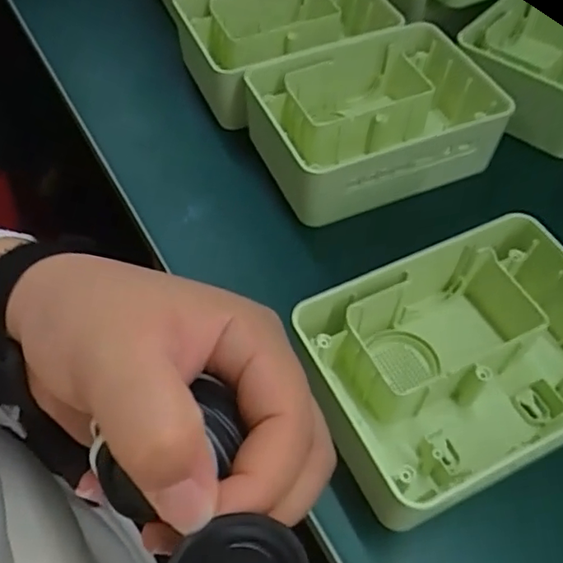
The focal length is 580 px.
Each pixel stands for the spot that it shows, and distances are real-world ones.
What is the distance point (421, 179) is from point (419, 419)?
0.513 feet

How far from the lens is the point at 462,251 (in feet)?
1.006

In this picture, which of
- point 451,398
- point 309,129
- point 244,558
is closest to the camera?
point 244,558

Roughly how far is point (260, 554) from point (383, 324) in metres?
0.177

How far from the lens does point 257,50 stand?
43.0cm

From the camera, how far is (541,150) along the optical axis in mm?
398

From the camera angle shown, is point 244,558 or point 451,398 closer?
point 244,558

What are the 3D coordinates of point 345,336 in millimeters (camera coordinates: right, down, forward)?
(31, 27, 285)

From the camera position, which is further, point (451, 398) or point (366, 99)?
point (366, 99)

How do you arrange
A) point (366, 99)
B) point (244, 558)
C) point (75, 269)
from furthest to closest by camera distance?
point (366, 99) > point (75, 269) > point (244, 558)

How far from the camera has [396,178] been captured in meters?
0.358

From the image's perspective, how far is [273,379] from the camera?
0.576 feet

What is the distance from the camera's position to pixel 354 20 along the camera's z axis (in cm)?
46.9

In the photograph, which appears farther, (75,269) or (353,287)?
(353,287)

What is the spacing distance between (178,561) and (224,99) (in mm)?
318

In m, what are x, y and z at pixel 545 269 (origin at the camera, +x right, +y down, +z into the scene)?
(0.140, -0.006, 0.315)

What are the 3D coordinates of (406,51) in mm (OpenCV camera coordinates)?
(87, -161, 412)

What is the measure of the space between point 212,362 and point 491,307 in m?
0.211

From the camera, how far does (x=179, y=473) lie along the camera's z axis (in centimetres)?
14.6

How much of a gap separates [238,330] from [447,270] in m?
0.168

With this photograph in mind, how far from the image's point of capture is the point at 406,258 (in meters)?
0.289

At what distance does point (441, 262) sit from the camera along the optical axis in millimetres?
308

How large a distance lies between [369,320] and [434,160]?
0.119 meters
